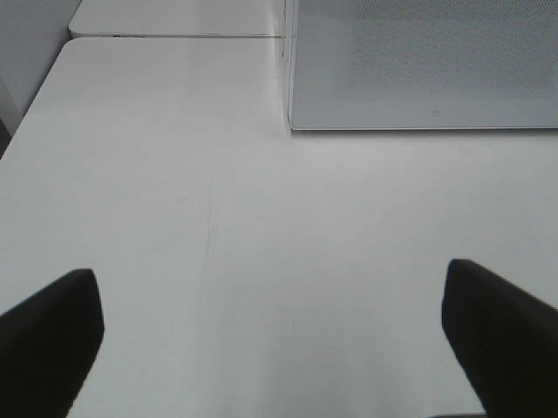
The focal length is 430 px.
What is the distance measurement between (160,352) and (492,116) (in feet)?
1.506

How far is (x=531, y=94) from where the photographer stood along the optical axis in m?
0.509

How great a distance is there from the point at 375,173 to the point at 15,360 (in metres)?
0.458

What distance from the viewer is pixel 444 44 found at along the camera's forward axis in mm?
457

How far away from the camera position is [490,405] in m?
0.101

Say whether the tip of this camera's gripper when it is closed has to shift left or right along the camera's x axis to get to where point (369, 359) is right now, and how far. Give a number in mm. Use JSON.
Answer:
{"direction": "right", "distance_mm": 77}

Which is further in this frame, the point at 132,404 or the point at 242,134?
the point at 242,134

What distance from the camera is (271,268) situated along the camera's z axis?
422mm

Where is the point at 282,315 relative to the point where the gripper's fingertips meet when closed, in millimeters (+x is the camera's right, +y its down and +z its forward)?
(5, 82, 269)

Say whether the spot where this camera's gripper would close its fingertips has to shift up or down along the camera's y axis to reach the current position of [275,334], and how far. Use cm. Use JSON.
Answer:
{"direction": "down", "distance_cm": 9.5}

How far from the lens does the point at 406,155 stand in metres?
0.527

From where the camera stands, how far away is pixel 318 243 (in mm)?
442

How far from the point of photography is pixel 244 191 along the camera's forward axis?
1.610 ft

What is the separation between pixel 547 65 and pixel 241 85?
0.381 m

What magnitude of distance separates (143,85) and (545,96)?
0.525 meters

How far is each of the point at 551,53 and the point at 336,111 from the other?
0.772 ft

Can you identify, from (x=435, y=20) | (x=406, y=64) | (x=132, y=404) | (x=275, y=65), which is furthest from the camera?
(x=275, y=65)

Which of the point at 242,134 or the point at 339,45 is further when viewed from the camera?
the point at 242,134

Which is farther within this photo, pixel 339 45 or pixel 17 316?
pixel 339 45

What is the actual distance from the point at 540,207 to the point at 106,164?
0.497 meters

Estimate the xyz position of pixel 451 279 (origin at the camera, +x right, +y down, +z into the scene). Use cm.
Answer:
(4.7, 2.4, 11.7)

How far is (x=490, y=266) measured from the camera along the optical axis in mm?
423

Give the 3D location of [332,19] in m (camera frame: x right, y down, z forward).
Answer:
(0.054, -0.167, 0.424)

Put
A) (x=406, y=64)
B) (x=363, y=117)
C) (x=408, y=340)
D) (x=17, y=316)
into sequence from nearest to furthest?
(x=17, y=316) < (x=408, y=340) < (x=406, y=64) < (x=363, y=117)

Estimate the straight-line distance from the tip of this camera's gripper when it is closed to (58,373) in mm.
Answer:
55

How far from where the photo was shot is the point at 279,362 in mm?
361

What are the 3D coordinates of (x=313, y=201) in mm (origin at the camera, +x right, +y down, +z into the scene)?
(40, 13, 481)
